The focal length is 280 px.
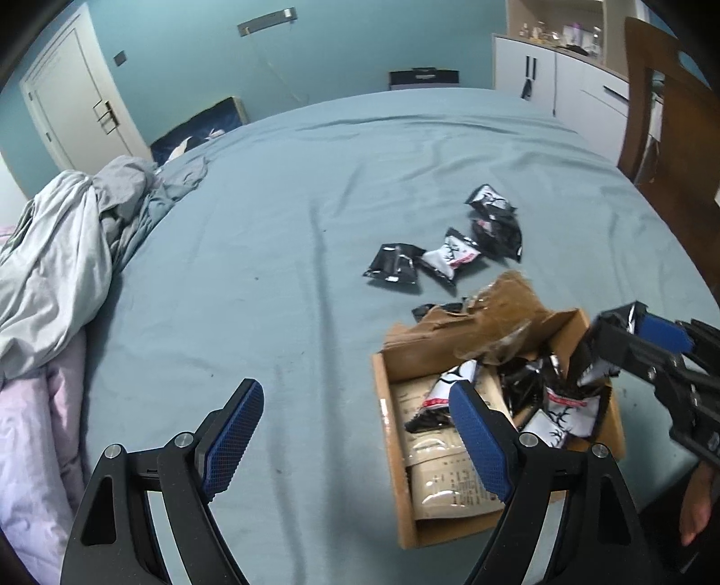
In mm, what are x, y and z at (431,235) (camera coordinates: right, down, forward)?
(89, -86, 320)

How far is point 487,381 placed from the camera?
0.195 metres

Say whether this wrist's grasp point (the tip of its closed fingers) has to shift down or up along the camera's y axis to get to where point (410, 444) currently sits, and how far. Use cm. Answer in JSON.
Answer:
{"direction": "down", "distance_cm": 5.6}

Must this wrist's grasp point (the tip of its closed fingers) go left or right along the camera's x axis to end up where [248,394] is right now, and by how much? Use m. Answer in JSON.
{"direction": "left", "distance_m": 0.042}

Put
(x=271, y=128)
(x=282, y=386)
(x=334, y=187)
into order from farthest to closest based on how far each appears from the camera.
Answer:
1. (x=271, y=128)
2. (x=334, y=187)
3. (x=282, y=386)

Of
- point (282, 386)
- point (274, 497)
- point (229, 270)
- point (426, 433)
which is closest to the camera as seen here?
point (426, 433)

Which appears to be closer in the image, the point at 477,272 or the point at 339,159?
the point at 477,272

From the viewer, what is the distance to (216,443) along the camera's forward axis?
2.73 inches

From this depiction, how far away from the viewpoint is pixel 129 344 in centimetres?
30.4

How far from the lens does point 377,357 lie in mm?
169

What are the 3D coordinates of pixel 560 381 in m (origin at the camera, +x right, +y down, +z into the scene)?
(0.161, 0.059, 0.173)

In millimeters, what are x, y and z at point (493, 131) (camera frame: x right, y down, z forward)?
(296, -380, 461)

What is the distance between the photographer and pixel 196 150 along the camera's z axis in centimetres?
70.1

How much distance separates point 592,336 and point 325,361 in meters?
0.217

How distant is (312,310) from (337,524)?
0.208 metres

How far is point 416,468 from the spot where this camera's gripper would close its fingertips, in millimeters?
84

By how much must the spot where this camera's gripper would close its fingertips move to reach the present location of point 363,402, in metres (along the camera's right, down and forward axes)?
(0.006, 0.047, 0.099)

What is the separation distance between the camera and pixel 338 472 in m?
0.199

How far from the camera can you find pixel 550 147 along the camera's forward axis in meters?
0.411

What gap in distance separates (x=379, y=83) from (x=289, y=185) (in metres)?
1.418

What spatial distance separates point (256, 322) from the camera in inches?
11.42

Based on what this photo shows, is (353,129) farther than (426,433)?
Yes

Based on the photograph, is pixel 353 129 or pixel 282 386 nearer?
pixel 282 386

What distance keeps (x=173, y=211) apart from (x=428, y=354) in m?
0.583

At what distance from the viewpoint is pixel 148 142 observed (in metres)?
1.234

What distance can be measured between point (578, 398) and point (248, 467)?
0.278 meters

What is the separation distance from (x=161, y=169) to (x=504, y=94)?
1.206 meters
